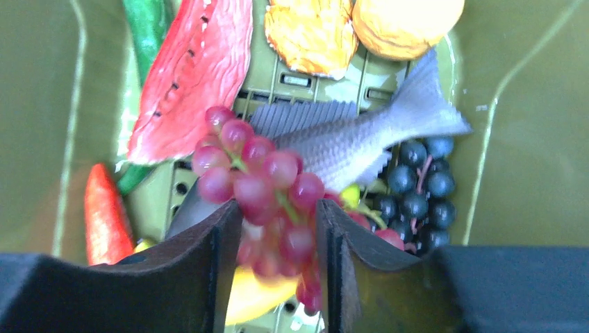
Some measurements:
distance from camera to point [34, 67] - 15.3 centimeters
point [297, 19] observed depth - 19.2 centimeters
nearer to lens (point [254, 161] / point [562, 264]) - point [562, 264]
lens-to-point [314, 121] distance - 19.1 centimeters
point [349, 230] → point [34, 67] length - 17.7 centimeters
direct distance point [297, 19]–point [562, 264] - 19.4 centimeters
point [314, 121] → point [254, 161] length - 6.5 centimeters
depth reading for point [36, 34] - 15.1 centimeters
